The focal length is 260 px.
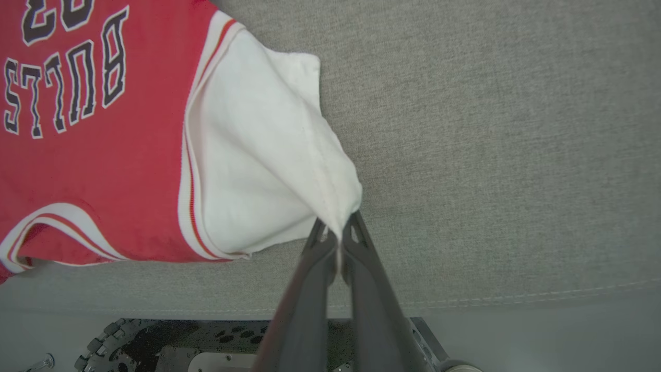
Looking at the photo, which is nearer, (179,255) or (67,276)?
(179,255)

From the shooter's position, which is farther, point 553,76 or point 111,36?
point 111,36

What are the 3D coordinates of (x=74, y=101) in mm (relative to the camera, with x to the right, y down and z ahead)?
(-189, -63, 179)

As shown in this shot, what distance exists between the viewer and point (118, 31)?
0.168 metres

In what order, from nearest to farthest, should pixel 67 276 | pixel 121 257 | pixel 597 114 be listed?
pixel 597 114 → pixel 121 257 → pixel 67 276

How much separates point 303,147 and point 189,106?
3.26 inches

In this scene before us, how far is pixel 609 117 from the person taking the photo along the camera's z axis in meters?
0.124

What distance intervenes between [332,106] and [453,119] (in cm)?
6.7

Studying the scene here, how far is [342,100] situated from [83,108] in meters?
0.189

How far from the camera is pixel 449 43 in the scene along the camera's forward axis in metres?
0.136

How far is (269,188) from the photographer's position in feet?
0.419

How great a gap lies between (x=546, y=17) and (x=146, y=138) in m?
0.242

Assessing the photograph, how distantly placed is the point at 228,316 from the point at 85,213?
0.393 ft

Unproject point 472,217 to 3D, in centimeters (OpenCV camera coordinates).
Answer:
(7.8, 1.7, 13.9)

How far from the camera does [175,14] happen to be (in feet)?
0.503

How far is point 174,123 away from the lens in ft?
0.508

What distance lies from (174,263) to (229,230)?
8.0cm

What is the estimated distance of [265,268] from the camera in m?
0.167

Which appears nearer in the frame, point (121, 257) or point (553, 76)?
point (553, 76)

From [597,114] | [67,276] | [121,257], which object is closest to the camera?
[597,114]

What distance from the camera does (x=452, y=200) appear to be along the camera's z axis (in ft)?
0.459

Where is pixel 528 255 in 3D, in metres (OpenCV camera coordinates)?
(0.107, 0.037, 0.135)

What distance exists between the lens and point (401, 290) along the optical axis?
151 mm
